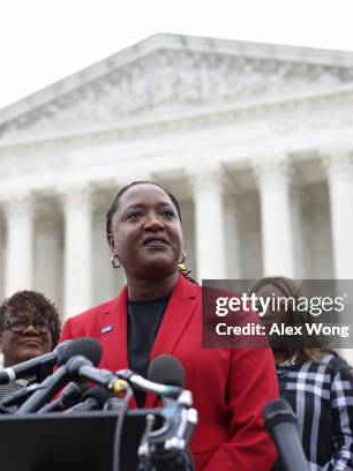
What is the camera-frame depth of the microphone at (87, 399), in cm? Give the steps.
Edges: (67, 411), (113, 394)
Physical size parallel to the image plane: about 18.9 cm
Size in the image = sqrt((113 - 67)^2 + (411 - 394)^2) = 49 px
Focal length: about 780 px
Depth = focal length * physical size / size in the image = 780 * 18.9 / 49 = 300.9 cm
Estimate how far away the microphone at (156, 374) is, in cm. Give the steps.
Edges: (119, 376), (178, 360)
Physical size parallel to the image plane: about 20.0 cm
Size in the image = sqrt((178 - 119)^2 + (376 - 360)^2) = 61 px
Depth = focal length * physical size / size in the image = 780 * 20.0 / 61 = 255.7 cm
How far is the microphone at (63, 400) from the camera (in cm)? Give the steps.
Edges: (38, 412), (86, 384)
Physical size parallel to the image plane: about 22.4 cm
Size in the image = sqrt((86 - 38)^2 + (412 - 384)^2) = 56 px
Depth = focal length * physical size / size in the image = 780 * 22.4 / 56 = 312.0 cm
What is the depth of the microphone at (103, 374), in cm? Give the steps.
Edges: (70, 361), (131, 391)
Physical size parallel to the image plane: about 23.2 cm
Size in the image = sqrt((131 - 70)^2 + (391 - 361)^2) = 68 px
Depth = focal length * physical size / size in the image = 780 * 23.2 / 68 = 266.1 cm
